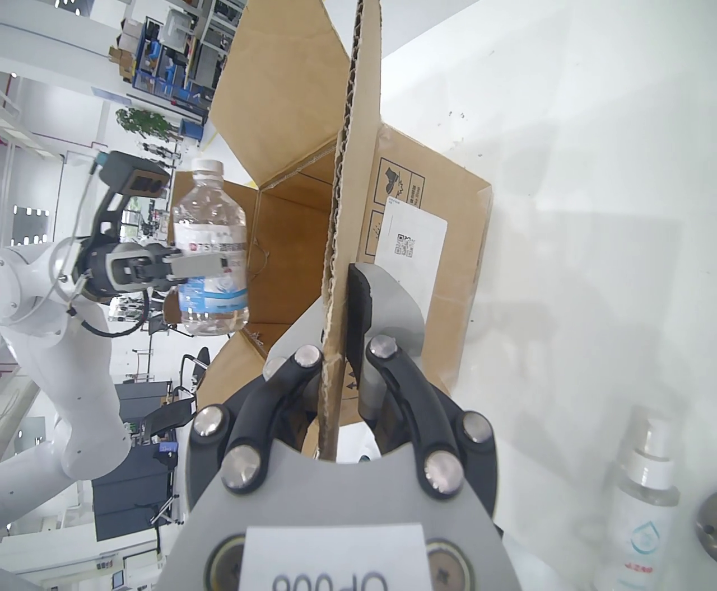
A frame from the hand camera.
- what's the real distance the point at (462,229) to the point at (195,111)
(Unit: mm) Leave out the unit.
= 6349
- is the point at (162,477) nearer to camera compared to the point at (536,276)
= no
- Find the real distance, not the image one, between the point at (447,103) and the point at (198,135). (Unit: mm) Leave out the unit.
= 6695
